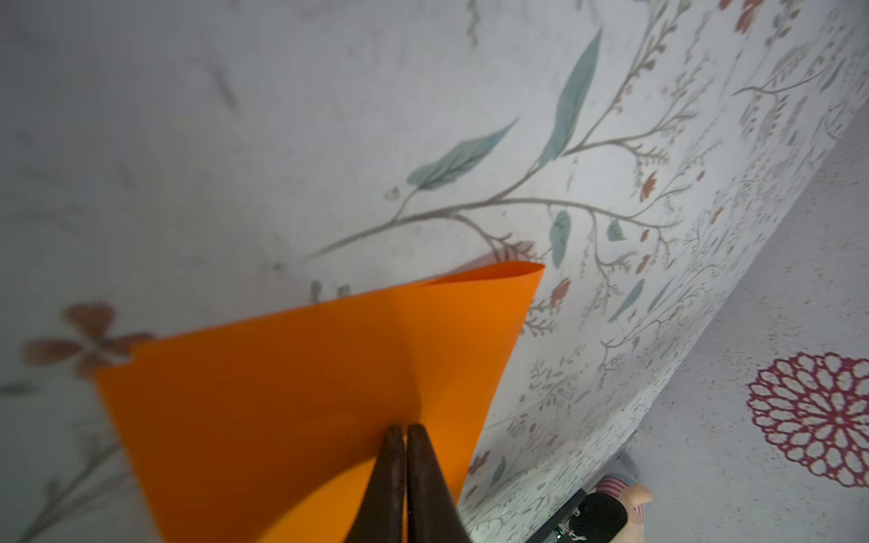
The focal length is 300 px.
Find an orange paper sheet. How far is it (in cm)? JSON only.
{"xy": [251, 410], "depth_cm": 6.2}
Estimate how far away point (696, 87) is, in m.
0.11
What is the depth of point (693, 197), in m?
0.16
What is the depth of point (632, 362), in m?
0.27
